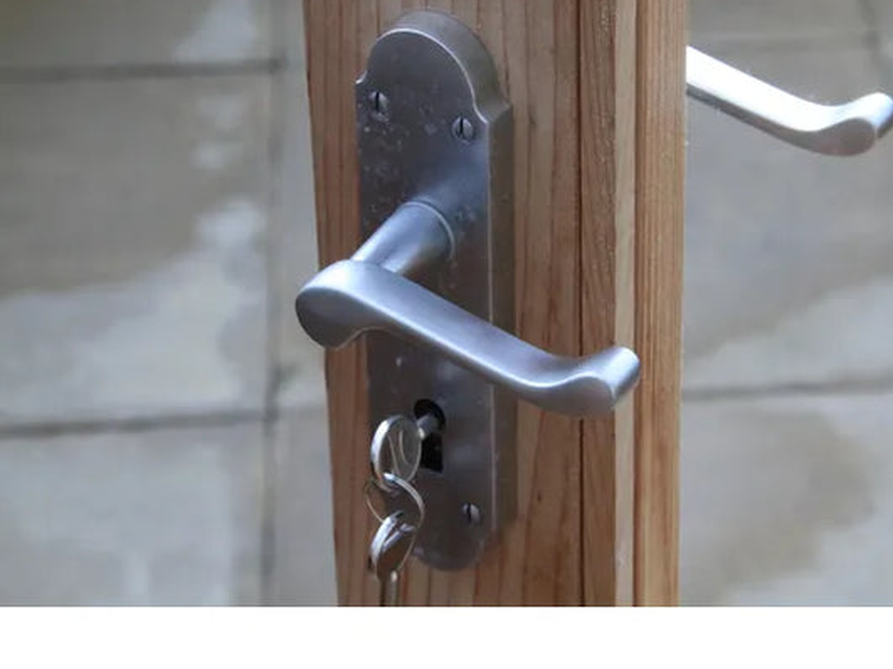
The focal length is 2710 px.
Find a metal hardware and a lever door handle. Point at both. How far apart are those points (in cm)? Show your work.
Metal hardware: at (448, 279), depth ≈ 82.4 cm
Lever door handle: at (449, 323), depth ≈ 77.7 cm
Difference in the image plane ≈ 1.2 cm
Depth difference = 82.4 − 77.7 = 4.7 cm
Total distance = √(difference in the image plane² + depth difference²) = √(1.2² + 4.7²) = 4.9 cm
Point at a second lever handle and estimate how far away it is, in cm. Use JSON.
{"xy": [789, 108], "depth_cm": 90.6}
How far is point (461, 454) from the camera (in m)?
0.855
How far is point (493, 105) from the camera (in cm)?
79.8
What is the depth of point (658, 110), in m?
0.821
